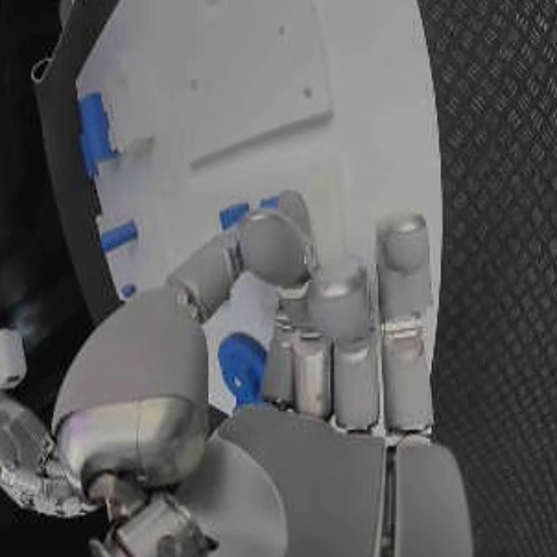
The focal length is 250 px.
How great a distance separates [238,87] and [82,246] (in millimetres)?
454

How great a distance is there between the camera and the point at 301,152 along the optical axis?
137 millimetres

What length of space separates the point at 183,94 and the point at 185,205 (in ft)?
0.24

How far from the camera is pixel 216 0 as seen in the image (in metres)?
0.12

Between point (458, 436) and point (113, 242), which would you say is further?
point (113, 242)

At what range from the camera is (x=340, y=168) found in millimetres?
130

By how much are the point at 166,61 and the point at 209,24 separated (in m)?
0.05

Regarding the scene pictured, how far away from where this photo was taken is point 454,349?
13.5cm

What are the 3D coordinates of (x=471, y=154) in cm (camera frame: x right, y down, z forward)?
(9.8, -4.8, 9.8)

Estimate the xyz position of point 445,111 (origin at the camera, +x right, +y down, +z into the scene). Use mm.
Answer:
(84, -64, 98)

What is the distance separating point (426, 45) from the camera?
3.55 inches

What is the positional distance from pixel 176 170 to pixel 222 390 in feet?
0.60

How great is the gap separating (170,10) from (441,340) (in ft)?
0.88

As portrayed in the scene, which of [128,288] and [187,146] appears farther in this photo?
[128,288]

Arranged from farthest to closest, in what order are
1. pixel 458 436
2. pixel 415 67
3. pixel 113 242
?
1. pixel 113 242
2. pixel 458 436
3. pixel 415 67

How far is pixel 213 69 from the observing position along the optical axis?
0.444ft

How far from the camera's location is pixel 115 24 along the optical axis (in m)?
0.17

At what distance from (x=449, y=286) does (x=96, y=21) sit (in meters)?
0.43

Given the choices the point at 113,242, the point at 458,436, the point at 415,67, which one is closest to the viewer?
the point at 415,67

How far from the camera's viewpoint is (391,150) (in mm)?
115

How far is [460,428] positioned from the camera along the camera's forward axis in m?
0.15

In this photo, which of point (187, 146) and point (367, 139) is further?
point (187, 146)

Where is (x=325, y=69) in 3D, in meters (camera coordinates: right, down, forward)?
(0.028, -0.090, 0.116)
